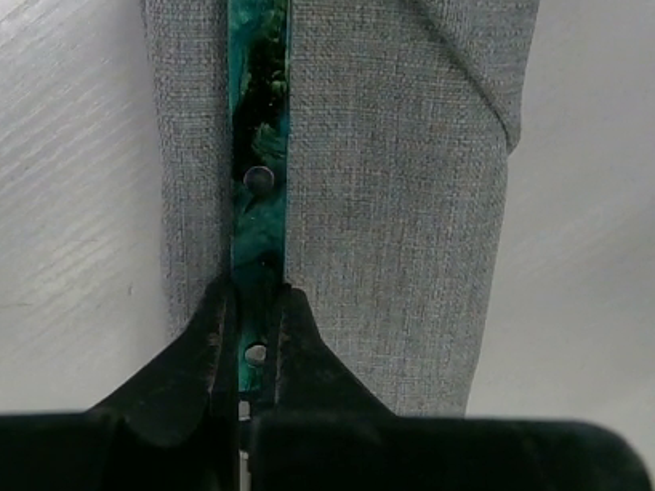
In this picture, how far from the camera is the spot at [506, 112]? 13.8 cm
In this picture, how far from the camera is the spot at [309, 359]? 9.5 cm
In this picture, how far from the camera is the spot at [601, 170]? 18.4 cm
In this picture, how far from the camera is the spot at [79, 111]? 14.0 cm
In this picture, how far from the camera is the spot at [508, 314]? 20.6 cm
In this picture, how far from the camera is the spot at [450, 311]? 16.5 cm
